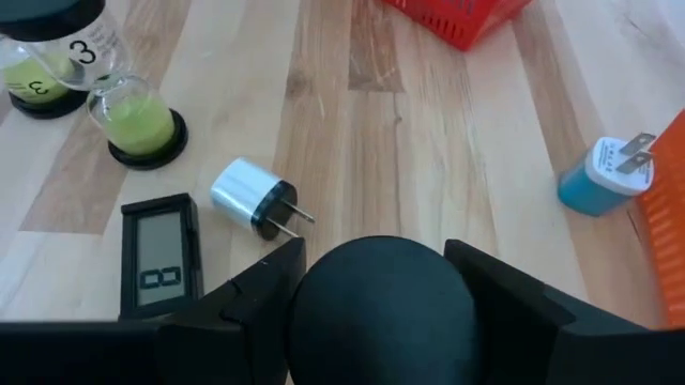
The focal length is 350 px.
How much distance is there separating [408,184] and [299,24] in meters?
0.162

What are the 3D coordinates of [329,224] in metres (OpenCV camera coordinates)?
(-0.008, 0.016, 0.197)

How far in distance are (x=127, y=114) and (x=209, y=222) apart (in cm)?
7.2

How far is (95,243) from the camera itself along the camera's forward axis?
18.8 cm

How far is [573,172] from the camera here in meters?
0.198

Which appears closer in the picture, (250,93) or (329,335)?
(329,335)

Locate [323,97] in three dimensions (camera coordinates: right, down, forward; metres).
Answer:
(-0.013, -0.067, 0.240)

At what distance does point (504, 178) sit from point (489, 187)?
0.013 meters

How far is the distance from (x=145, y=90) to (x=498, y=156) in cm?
21.2

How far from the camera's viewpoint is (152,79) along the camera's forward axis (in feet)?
0.799

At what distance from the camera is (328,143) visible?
0.731 ft

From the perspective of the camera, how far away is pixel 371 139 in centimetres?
22.5

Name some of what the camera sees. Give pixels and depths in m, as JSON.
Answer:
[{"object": "black display", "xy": [161, 266], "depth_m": 0.172}, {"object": "silver plug", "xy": [252, 198], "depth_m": 0.171}]

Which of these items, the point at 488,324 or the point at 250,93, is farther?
the point at 250,93

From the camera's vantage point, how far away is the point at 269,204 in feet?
0.561

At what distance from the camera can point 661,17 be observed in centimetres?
29.1

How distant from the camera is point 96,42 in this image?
0.147m

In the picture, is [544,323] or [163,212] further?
[163,212]
